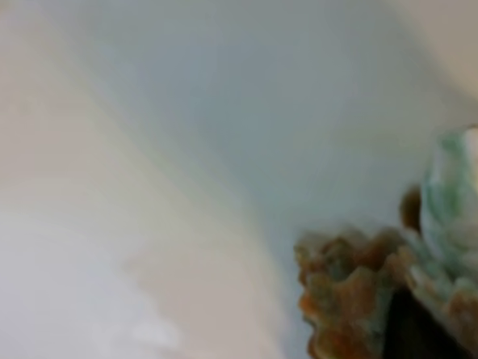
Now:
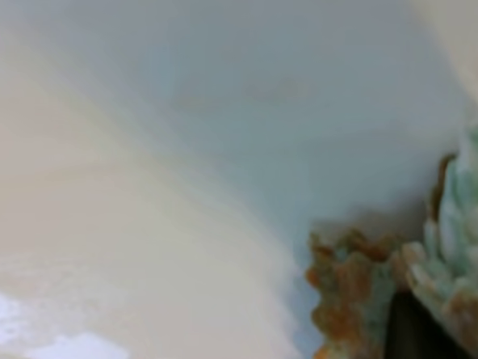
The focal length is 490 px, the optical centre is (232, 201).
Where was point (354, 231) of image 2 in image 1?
moved
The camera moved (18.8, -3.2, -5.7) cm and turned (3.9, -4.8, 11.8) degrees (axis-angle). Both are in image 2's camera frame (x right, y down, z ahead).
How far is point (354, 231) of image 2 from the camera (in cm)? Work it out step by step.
In image 1: it moved, so can't triangulate
Depth by eye ≈ 11.6 cm
